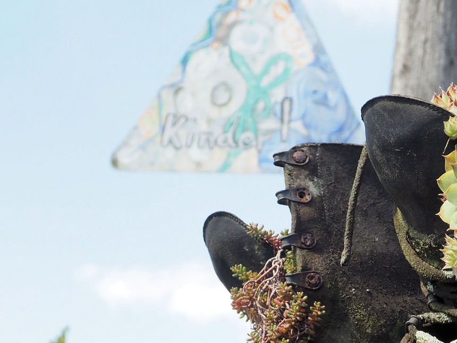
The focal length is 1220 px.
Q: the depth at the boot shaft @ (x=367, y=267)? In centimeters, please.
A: 80.1 cm.
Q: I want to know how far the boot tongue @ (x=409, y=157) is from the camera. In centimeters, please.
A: 68.5 cm.
